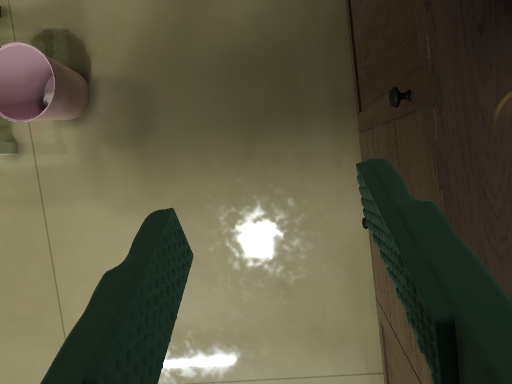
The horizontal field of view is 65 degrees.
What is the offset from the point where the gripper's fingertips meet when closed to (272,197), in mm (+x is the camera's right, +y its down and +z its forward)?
(52, 15, 1221)

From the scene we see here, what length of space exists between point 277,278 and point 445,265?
134.7 centimetres

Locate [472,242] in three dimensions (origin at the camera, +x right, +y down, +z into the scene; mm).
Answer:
(281, 66, 517)

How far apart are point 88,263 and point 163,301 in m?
1.494

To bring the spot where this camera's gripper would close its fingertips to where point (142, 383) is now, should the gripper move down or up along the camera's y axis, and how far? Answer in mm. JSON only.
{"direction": "down", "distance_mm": 41}

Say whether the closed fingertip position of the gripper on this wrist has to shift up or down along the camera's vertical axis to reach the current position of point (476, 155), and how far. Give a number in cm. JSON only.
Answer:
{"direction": "up", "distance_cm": 5.0}

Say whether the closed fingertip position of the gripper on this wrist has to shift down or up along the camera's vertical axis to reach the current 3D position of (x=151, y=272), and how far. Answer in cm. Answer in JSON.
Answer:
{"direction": "down", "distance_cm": 1.8}

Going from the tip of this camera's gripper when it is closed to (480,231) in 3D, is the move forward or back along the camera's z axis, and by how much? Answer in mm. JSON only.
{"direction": "forward", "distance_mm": 369}

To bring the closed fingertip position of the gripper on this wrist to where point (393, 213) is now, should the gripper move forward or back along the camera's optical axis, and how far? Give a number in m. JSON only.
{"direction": "back", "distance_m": 0.047}

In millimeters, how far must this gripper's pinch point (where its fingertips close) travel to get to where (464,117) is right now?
453

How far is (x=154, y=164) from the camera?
140.4 cm

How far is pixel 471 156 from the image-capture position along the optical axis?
0.508 metres

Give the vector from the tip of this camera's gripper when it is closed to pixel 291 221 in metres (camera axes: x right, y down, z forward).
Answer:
(0.117, 0.097, 1.222)

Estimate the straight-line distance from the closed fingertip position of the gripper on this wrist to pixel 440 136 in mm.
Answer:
437

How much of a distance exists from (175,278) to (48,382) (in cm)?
5.1

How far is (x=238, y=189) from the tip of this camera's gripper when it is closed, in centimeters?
123.4

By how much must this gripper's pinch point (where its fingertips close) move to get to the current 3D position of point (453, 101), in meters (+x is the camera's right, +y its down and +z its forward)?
(0.245, -0.118, 0.358)

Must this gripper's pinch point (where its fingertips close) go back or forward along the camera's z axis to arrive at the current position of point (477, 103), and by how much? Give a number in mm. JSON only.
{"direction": "forward", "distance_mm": 355}

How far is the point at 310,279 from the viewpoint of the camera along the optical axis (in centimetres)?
137.9

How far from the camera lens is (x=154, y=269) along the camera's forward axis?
0.112m
